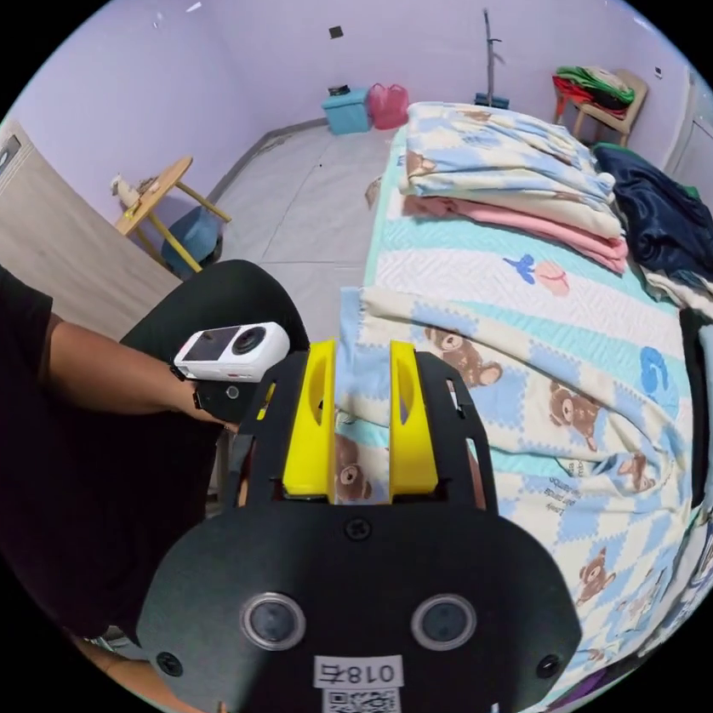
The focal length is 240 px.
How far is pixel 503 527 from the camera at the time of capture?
4.3 cm

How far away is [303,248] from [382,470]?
1117 millimetres

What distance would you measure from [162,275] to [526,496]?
1197 mm

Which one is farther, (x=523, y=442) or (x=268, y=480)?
(x=523, y=442)

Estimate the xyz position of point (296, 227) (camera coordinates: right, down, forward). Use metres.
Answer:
(-0.330, -0.692, 1.164)

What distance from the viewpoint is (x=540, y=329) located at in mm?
230

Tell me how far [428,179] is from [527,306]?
0.201 m

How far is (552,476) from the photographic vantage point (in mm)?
186

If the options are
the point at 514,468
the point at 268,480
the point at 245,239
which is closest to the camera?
the point at 268,480

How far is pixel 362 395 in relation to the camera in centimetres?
26.7

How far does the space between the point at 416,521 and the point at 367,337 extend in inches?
9.67

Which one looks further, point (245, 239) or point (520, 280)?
point (245, 239)

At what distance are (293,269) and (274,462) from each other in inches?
44.68

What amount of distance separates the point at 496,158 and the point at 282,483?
1.312ft

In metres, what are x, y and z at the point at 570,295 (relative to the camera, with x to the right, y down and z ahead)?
(0.279, -0.076, 0.230)

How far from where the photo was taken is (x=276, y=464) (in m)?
0.066

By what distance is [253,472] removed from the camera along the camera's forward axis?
6.4cm

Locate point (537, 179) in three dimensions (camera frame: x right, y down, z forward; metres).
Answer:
(0.239, -0.232, 0.206)

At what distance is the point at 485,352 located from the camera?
0.781ft

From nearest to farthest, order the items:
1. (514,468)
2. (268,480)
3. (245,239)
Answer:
(268,480), (514,468), (245,239)

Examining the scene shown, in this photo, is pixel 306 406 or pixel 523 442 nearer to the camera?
pixel 306 406

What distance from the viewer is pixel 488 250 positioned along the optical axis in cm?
27.3

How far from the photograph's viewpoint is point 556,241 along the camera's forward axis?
252 mm
